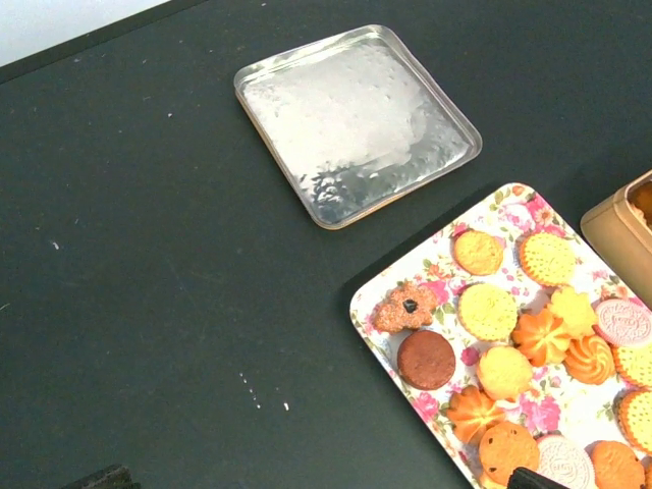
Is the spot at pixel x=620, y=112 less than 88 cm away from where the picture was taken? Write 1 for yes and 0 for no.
1
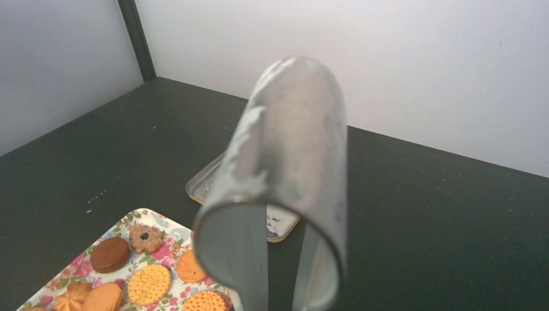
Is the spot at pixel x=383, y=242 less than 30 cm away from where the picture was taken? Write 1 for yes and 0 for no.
0
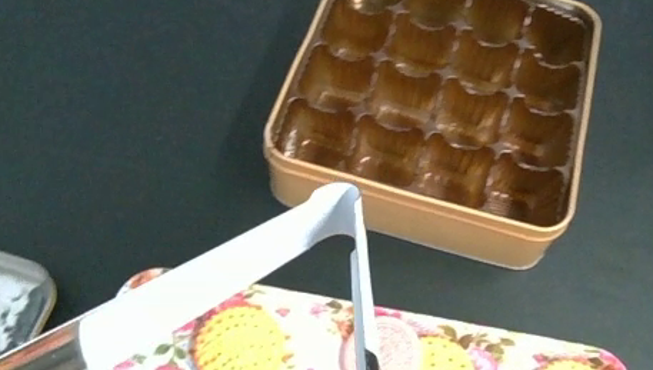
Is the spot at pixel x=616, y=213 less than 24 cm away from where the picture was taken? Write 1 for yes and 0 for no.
0
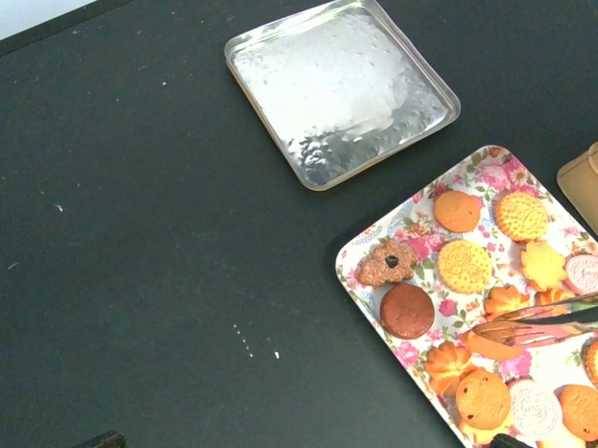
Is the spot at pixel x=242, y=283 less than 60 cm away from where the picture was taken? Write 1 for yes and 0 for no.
1
